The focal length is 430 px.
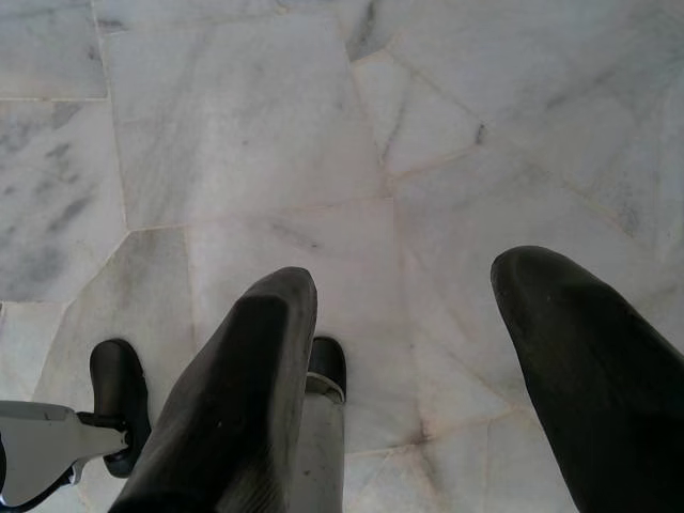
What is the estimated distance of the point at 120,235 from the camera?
65.5 centimetres

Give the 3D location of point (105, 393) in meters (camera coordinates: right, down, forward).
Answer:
(-0.328, 0.195, 0.596)

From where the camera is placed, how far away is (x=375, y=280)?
64.6 cm

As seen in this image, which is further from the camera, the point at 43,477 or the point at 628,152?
the point at 628,152

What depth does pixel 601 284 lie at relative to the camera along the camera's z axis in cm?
7.6

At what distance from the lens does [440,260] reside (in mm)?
646

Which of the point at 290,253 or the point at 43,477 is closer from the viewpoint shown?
the point at 43,477

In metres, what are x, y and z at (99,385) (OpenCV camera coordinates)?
(-0.341, 0.186, 0.606)

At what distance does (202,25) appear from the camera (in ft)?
2.209

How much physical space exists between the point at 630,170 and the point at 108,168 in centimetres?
79.9

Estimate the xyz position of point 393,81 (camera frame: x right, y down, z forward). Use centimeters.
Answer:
(8.1, -26.6, 66.5)

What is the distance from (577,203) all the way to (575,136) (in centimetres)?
10.4

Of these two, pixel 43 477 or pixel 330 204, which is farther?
pixel 330 204

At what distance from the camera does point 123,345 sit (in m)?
0.635

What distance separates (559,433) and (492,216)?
608 mm

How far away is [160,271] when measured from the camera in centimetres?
65.1

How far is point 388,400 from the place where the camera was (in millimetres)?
632

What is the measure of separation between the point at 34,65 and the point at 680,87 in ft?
3.277

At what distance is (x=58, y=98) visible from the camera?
66.9 cm

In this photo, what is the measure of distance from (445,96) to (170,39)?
0.439 meters

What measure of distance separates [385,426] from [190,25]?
68.5 centimetres
